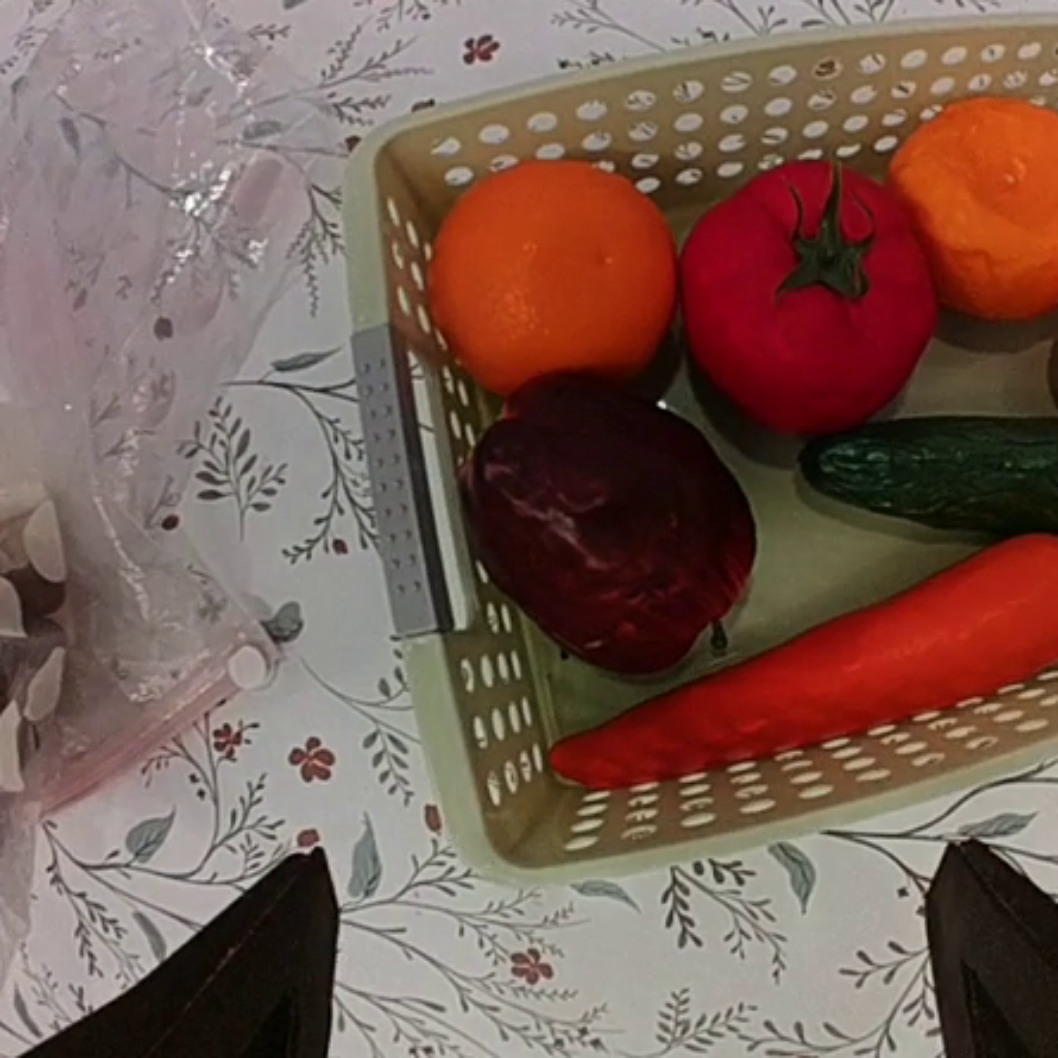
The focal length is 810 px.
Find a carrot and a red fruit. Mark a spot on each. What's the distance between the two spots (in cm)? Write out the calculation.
Carrot: at (985, 624), depth: about 21.5 cm
Red fruit: at (804, 272), depth: about 21.2 cm
Gap across the image: about 11.2 cm
Depth gap = 21.5 - 21.2 = 0.3 cm
Distance = sqrt(gap across the image^2 + depth gap^2) = sqrt(11.2^2 + 0.3^2) = 11.2 cm
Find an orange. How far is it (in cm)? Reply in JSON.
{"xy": [1011, 191], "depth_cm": 22.2}
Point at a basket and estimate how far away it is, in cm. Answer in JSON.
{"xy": [690, 124], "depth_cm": 24.1}
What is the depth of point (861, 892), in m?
0.24
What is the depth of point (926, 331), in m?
0.22
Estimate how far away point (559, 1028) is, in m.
0.24
